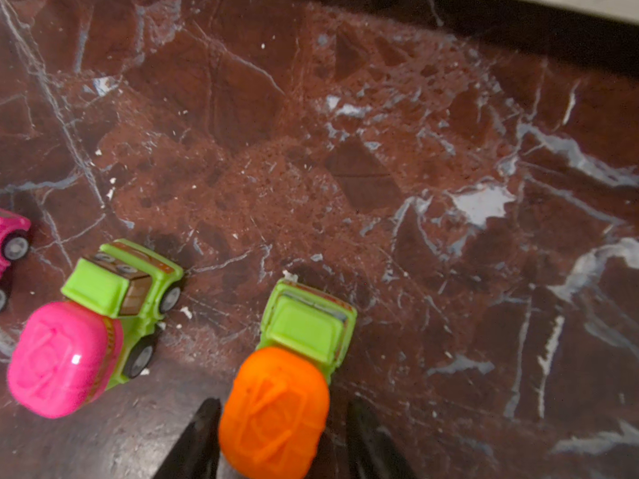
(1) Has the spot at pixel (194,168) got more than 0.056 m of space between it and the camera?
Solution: Yes
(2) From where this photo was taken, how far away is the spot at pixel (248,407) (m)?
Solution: 0.074 m from the camera.
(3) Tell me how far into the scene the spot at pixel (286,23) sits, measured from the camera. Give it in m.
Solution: 0.141 m from the camera.
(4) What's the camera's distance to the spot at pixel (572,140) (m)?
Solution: Roughly 0.132 m.
